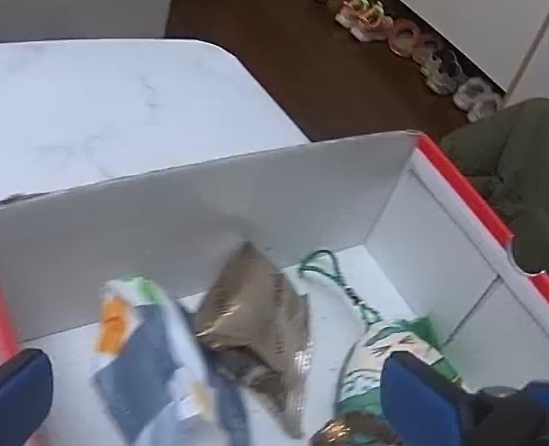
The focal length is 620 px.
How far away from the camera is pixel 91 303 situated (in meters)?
0.330

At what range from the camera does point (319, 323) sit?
39.4 centimetres

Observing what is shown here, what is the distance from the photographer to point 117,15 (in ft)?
4.289

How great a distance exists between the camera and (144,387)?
0.930 ft

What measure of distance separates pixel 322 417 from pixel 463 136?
0.524 meters

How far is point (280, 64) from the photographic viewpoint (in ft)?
6.788

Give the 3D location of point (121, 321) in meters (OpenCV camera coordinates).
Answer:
(-0.077, 0.050, 0.304)

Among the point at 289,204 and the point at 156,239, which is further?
the point at 289,204

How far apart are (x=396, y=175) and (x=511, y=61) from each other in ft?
5.847

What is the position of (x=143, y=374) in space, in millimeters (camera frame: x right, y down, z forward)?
(-62, 72, 285)

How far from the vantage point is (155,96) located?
0.514m

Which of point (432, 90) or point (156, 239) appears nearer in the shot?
point (156, 239)

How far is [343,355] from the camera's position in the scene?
0.382 metres

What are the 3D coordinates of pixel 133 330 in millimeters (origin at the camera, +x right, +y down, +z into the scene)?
(-68, 53, 295)

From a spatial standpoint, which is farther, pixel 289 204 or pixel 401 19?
pixel 401 19

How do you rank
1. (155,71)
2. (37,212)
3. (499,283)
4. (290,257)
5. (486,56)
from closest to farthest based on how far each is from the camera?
(37,212) < (499,283) < (290,257) < (155,71) < (486,56)

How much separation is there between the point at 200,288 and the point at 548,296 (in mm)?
208

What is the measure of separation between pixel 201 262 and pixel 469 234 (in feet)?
0.532

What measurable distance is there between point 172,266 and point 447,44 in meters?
2.150

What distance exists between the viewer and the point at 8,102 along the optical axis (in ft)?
1.502

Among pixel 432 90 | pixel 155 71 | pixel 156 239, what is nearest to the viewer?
pixel 156 239

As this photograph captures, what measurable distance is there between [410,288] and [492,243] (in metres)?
0.084

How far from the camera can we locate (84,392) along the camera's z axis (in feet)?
1.034
